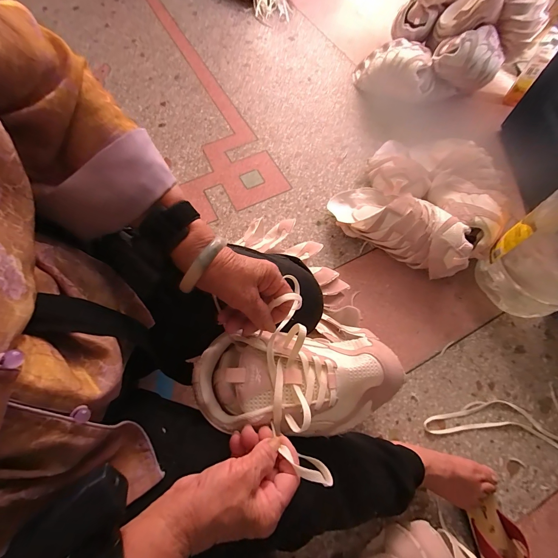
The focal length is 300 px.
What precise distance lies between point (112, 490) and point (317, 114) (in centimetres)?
113.9

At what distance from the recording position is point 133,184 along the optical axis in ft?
0.845

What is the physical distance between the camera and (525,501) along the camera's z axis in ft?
1.922

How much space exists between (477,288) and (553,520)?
48.2 centimetres

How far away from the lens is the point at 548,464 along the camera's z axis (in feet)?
2.002

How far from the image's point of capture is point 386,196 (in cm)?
81.8

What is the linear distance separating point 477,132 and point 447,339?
0.762 metres

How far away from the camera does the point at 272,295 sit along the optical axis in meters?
0.327

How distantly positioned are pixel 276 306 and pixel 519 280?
66.1cm

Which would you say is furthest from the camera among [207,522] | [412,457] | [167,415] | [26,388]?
[412,457]

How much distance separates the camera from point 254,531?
0.234 meters

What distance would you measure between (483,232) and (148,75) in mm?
1260

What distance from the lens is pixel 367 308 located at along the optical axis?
2.484ft

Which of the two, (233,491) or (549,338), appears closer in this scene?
(233,491)

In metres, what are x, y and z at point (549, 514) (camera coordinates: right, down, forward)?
(0.528, 0.458, 0.584)

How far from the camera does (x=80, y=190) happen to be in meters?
0.253

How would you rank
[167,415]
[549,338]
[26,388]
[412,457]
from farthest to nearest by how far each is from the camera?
1. [549,338]
2. [412,457]
3. [167,415]
4. [26,388]

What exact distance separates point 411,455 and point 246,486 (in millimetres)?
426

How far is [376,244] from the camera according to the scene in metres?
0.791

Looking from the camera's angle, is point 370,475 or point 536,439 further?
point 536,439

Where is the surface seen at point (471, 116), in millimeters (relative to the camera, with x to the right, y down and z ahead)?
(653, -553, 1019)

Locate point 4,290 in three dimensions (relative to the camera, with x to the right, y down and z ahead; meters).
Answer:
(-0.160, 0.007, 0.174)

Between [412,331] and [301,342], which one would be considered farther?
[412,331]
